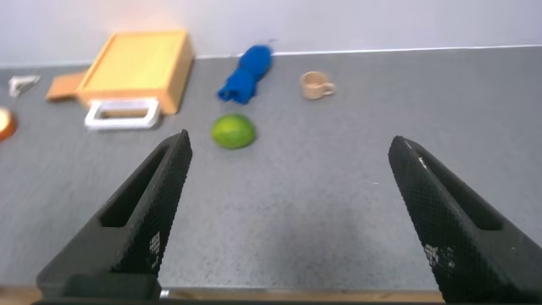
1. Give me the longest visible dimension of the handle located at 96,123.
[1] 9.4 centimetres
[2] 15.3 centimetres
2
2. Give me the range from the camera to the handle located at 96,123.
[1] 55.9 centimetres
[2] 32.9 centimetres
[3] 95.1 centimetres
1
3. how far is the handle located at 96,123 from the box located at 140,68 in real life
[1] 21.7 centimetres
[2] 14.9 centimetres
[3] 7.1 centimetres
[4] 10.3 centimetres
2
